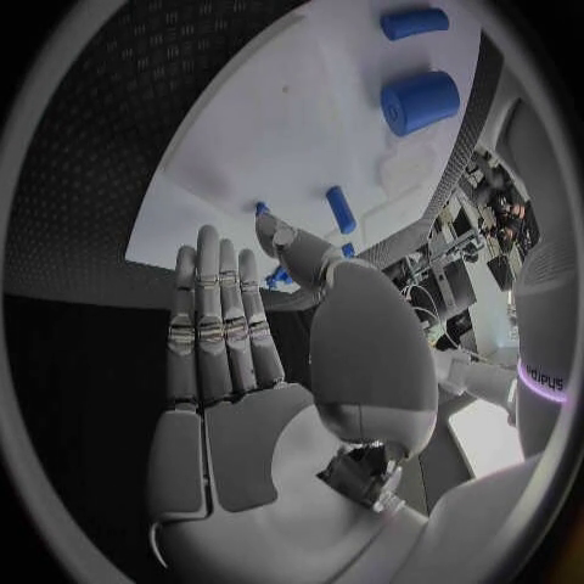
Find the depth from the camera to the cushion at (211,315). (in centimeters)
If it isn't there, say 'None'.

None

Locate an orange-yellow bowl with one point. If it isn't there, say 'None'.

None

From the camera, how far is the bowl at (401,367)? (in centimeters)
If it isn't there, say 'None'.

None

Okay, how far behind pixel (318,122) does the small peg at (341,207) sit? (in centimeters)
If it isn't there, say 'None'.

Roughly 4.8 cm farther from the camera.

